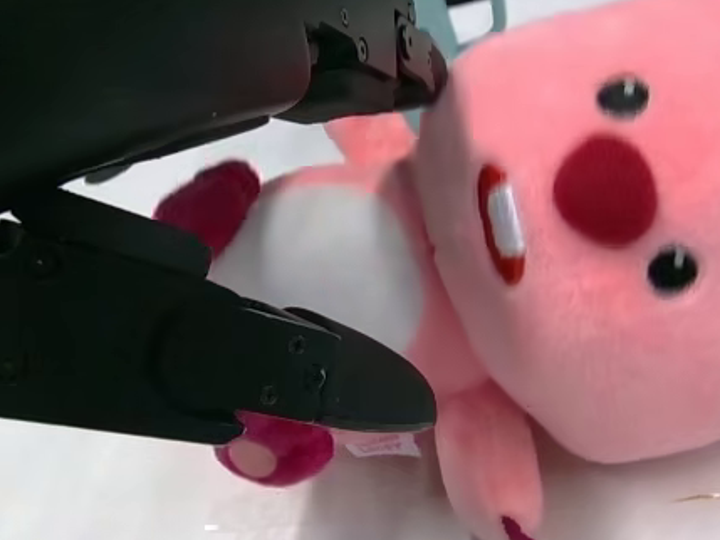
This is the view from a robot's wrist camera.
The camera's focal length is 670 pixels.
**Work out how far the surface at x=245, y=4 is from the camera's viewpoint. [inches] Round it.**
Close to 3 in.

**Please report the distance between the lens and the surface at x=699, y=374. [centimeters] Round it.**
Looks like 14 cm.

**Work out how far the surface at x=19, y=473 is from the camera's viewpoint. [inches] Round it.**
11 in from the camera.

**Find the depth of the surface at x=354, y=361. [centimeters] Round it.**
Depth: 12 cm.

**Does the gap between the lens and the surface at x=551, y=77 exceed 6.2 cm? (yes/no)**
Yes.

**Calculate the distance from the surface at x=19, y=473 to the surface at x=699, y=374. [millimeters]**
Roughly 278 mm.

